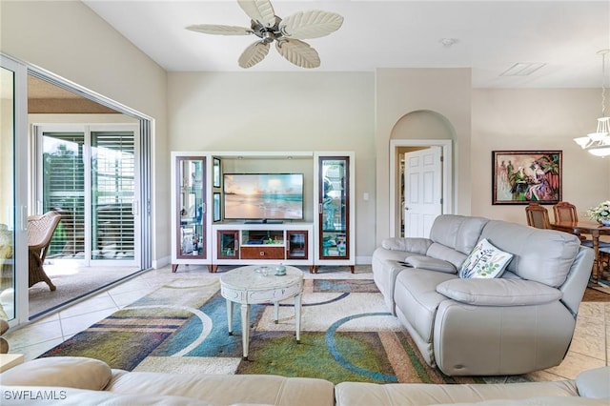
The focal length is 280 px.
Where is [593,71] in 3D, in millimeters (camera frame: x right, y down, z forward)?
(4554, -2085, 4414)

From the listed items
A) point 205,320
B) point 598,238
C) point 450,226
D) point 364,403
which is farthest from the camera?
point 598,238

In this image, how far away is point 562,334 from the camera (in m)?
1.64

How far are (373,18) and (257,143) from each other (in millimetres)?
2370

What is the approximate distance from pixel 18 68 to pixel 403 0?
3.54 metres

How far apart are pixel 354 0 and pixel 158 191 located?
12.0ft

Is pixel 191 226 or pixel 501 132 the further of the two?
pixel 501 132

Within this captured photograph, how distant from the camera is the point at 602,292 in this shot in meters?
3.34

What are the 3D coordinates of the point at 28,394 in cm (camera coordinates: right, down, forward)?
(-58, 40, 59)

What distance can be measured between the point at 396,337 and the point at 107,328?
242 centimetres

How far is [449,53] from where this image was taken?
3.88 m

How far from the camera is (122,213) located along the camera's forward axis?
4.42 m

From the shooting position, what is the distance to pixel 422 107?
4.34 meters

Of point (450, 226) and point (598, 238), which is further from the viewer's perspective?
point (598, 238)

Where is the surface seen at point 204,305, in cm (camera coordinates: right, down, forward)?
(-103, 105, 287)

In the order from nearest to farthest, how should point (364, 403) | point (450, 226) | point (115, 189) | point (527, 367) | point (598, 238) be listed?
point (364, 403), point (527, 367), point (450, 226), point (598, 238), point (115, 189)

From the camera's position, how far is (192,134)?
4586mm

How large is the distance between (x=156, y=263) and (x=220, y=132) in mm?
2281

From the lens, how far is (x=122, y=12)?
10.1ft

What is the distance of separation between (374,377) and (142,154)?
4221 millimetres

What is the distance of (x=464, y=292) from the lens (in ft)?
5.30

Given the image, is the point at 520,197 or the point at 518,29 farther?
the point at 520,197

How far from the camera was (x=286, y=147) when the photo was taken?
4559 millimetres
